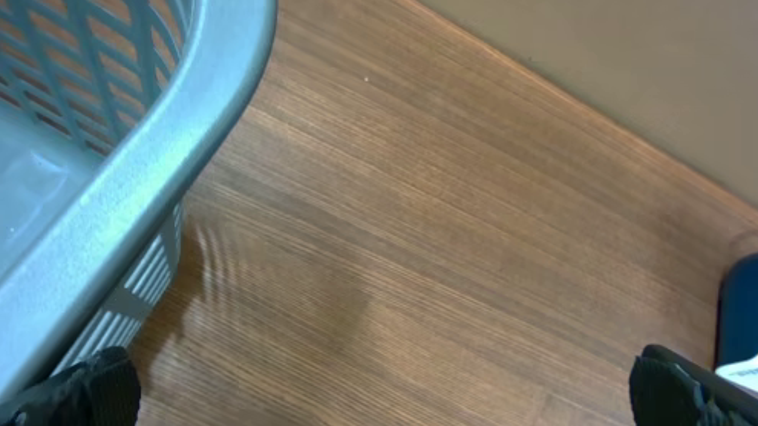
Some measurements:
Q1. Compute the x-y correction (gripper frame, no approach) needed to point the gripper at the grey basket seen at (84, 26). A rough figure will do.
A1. You'd move 5 inches left and 2 inches up.

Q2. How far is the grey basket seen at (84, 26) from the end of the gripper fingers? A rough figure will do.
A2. 8 inches, roughly.

